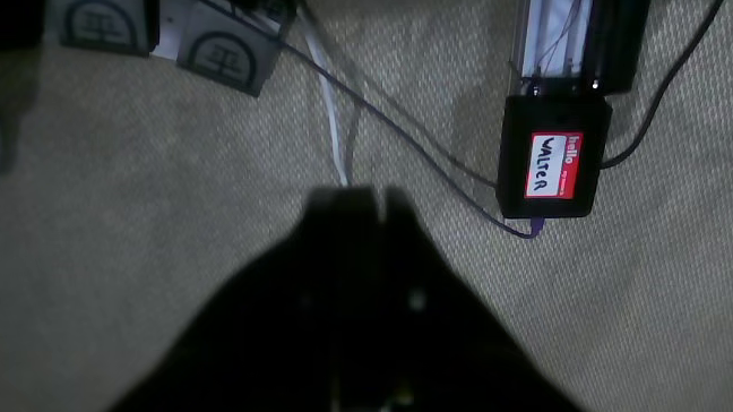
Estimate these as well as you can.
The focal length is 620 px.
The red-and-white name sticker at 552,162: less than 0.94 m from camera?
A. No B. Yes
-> B
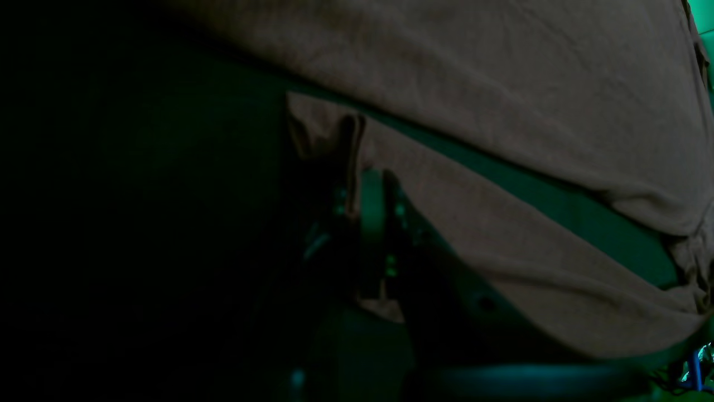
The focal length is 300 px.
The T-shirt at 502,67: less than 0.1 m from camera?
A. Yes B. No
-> B
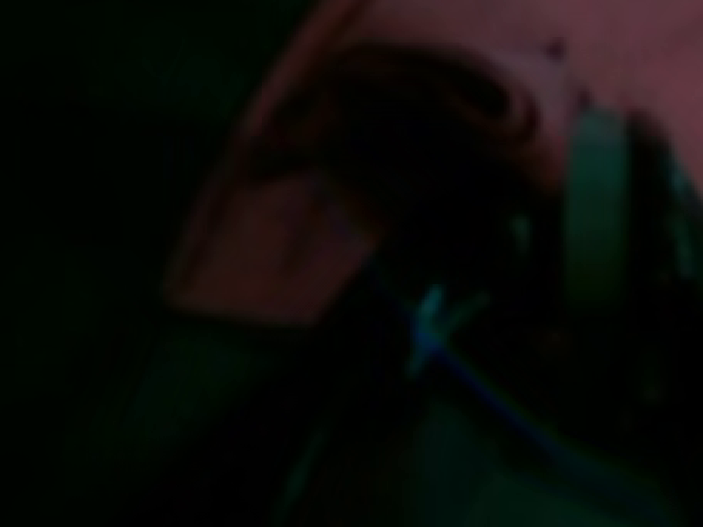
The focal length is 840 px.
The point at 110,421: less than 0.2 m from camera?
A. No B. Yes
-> B
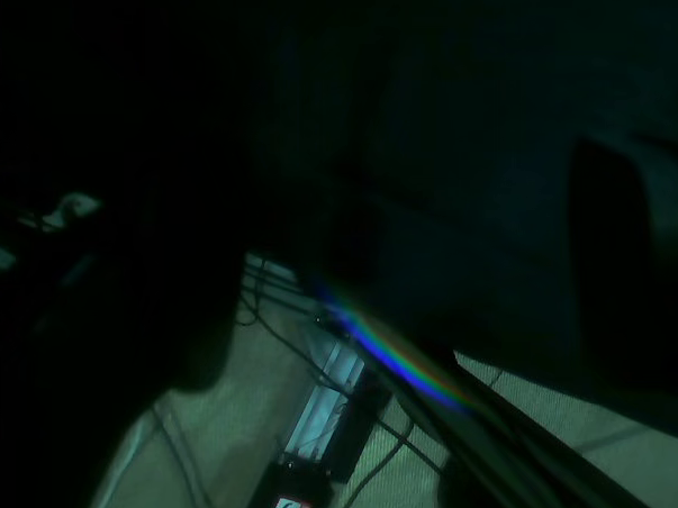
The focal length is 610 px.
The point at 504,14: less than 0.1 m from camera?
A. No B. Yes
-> A
